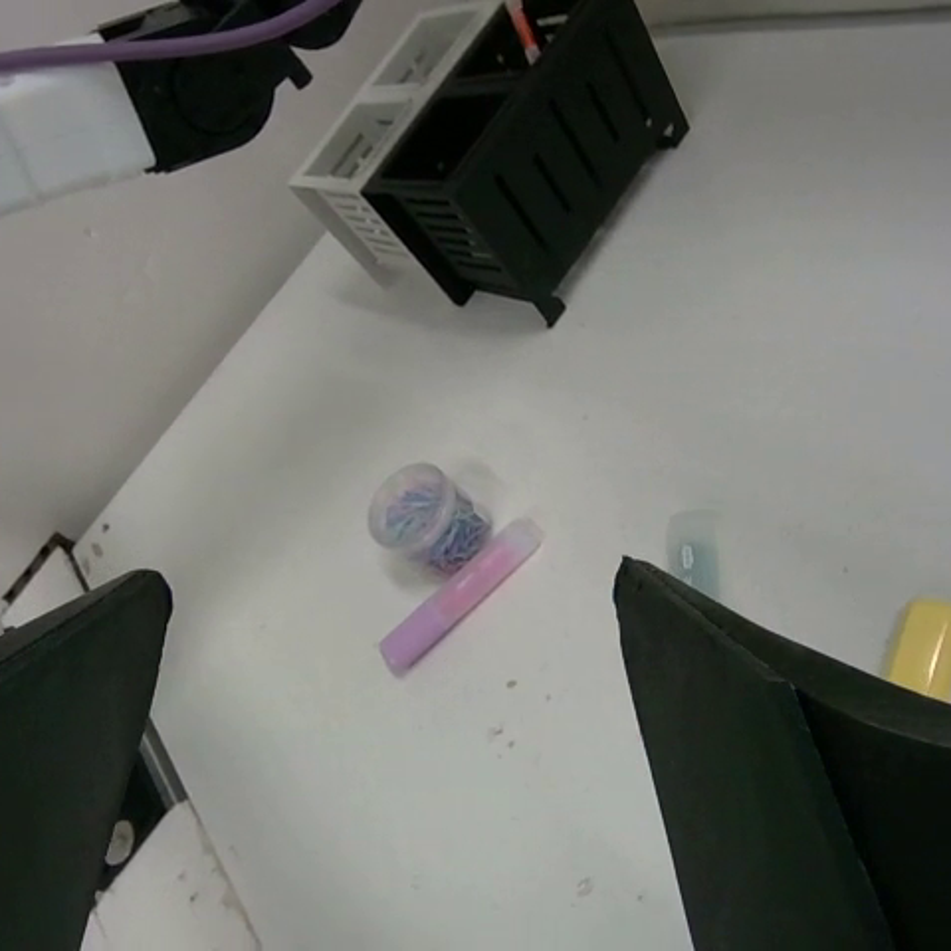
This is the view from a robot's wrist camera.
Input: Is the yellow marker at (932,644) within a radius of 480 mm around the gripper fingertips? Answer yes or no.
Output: yes
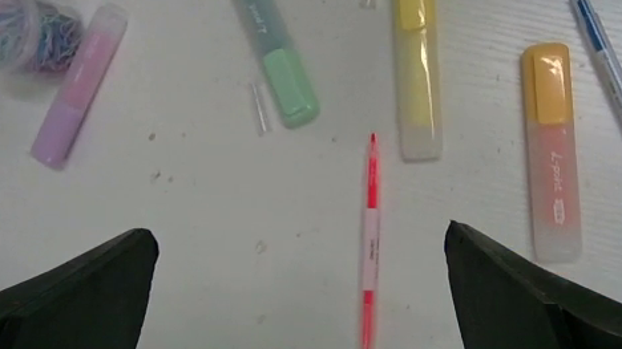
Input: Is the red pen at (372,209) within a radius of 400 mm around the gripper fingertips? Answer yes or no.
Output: yes
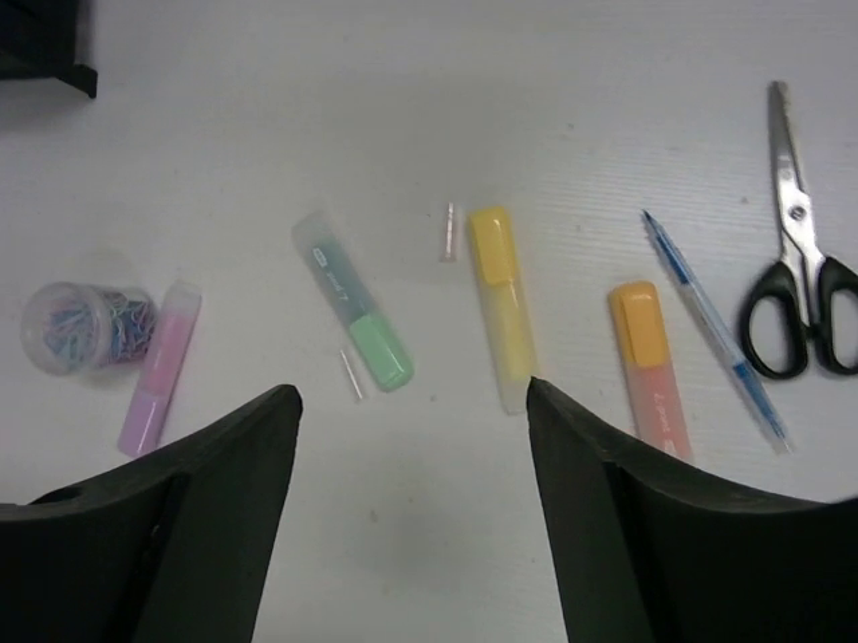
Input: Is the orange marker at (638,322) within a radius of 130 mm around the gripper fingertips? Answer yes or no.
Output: no
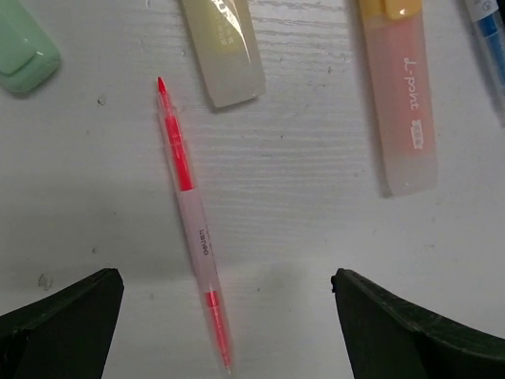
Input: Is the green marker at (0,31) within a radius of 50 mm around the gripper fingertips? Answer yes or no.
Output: no
